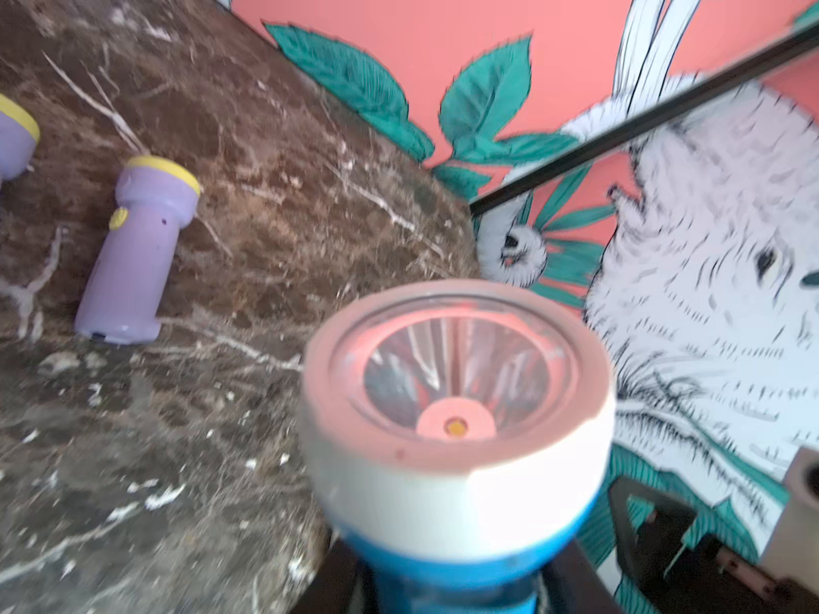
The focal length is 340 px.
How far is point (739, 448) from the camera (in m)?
0.545
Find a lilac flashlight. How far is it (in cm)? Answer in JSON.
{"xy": [156, 193], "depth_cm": 24.0}
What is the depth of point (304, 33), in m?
0.460
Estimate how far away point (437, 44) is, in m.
0.513
